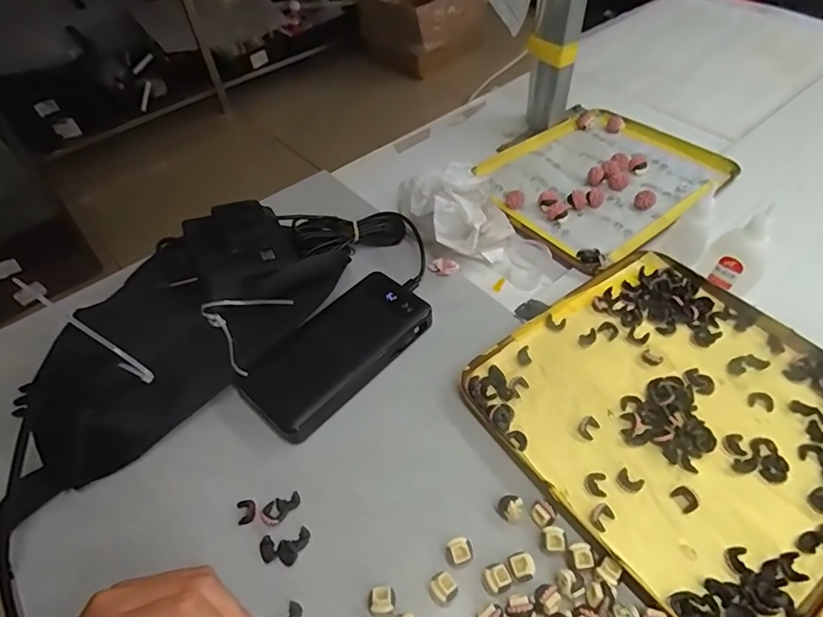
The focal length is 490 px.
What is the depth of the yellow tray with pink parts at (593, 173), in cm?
54.5
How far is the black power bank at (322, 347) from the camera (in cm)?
40.6
